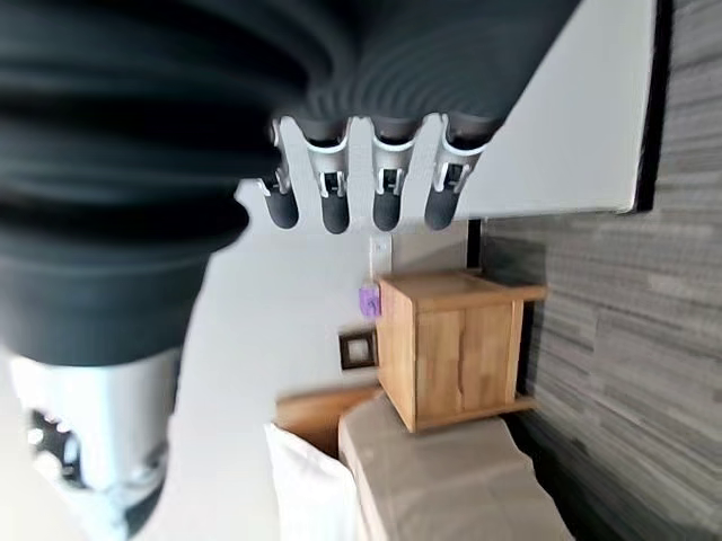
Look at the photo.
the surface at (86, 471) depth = 11 cm
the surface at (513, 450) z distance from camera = 86 cm
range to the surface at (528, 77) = 11 cm
